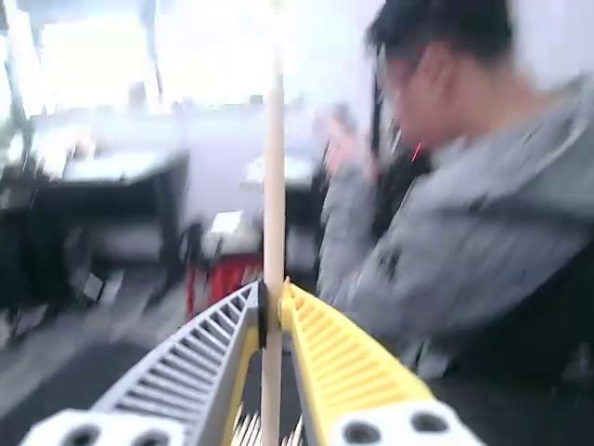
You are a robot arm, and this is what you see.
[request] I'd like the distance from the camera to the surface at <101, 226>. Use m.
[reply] about 2.21 metres
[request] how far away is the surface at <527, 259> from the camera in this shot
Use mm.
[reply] about 447 millimetres
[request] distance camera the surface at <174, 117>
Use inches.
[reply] about 86 inches
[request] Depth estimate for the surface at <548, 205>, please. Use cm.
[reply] about 42 centimetres
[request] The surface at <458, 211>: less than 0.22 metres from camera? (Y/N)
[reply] N
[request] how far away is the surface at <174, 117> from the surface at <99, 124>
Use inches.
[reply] about 17 inches
